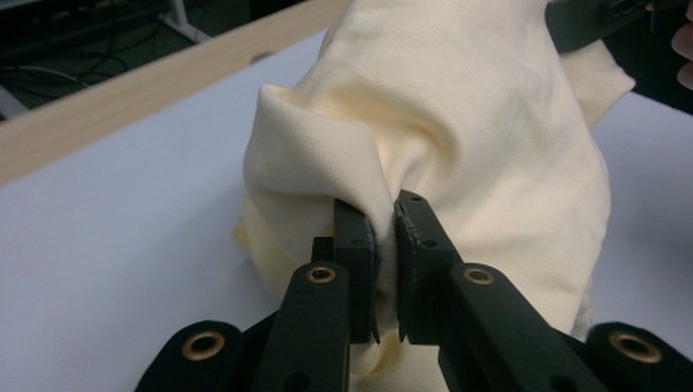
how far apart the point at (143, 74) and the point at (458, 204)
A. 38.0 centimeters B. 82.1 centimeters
A.
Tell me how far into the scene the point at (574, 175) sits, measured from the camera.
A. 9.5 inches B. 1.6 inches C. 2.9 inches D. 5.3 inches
D.
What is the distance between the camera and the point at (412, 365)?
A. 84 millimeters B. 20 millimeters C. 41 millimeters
A.
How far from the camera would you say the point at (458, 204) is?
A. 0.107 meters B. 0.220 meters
A.
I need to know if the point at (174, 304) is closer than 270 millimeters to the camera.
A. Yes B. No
A.
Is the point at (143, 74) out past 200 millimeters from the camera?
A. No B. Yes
B.
